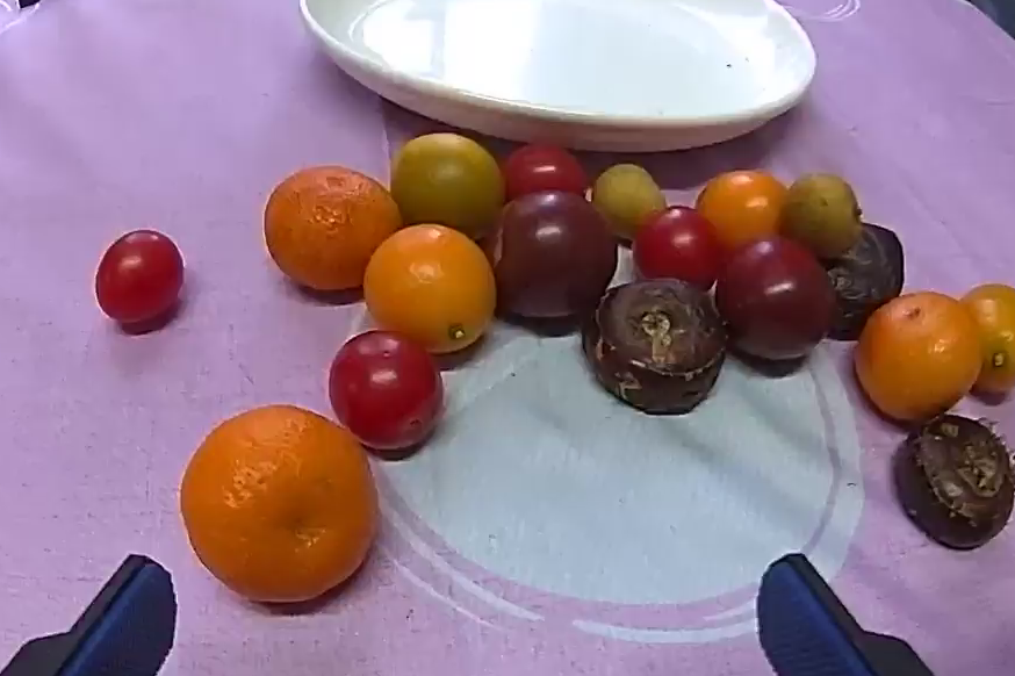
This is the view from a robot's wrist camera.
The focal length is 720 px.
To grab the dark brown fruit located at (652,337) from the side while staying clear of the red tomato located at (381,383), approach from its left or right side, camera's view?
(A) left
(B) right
(B)
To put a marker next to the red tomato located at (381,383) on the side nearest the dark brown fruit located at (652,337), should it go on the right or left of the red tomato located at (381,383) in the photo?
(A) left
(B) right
(B)
